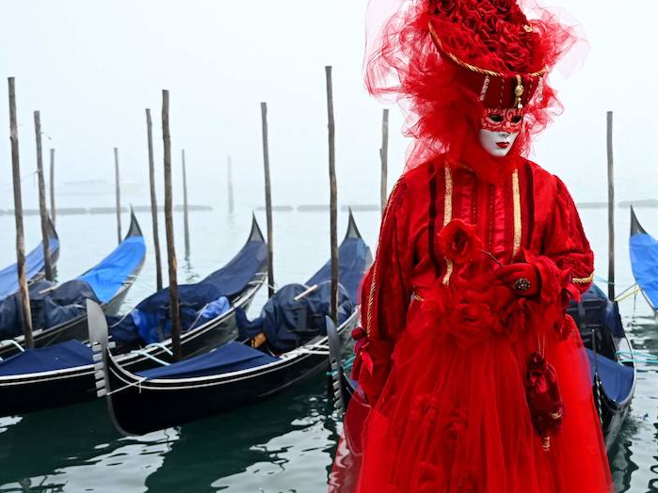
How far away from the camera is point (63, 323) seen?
8.62m

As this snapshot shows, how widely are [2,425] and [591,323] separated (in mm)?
5095

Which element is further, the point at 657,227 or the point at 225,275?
the point at 657,227

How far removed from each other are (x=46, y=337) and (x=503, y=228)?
24.2 ft

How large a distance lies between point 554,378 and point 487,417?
0.49 ft

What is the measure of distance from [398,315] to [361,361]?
131mm

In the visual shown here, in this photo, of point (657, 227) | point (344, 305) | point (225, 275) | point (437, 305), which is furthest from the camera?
point (657, 227)

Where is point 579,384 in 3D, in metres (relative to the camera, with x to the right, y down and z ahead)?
(0.51, 0.28, 1.76)

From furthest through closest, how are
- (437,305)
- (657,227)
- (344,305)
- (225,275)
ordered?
(657,227)
(225,275)
(344,305)
(437,305)

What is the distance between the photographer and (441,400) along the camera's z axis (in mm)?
1621

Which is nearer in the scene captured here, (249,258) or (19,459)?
(19,459)

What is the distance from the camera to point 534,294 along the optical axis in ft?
5.17

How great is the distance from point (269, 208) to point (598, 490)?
9.57 meters

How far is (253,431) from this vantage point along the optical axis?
20.5 feet

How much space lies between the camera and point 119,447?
594cm

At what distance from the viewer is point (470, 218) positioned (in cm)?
166

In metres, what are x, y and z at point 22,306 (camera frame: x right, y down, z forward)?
(-2.77, 0.54, 7.79)

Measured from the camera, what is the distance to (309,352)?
688cm

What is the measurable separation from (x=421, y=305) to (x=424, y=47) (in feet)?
1.65

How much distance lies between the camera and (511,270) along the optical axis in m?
1.56

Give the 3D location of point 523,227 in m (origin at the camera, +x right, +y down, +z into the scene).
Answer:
(0.38, -0.04, 1.66)

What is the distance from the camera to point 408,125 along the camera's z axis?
5.86ft
